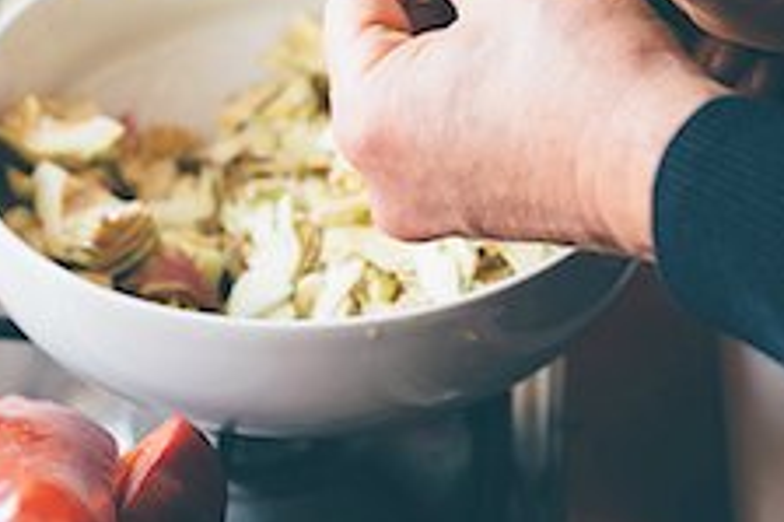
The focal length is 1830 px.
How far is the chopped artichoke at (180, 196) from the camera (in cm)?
91.8
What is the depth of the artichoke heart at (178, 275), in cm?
84.9
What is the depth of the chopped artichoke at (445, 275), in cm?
82.2
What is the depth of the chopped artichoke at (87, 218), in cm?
84.5
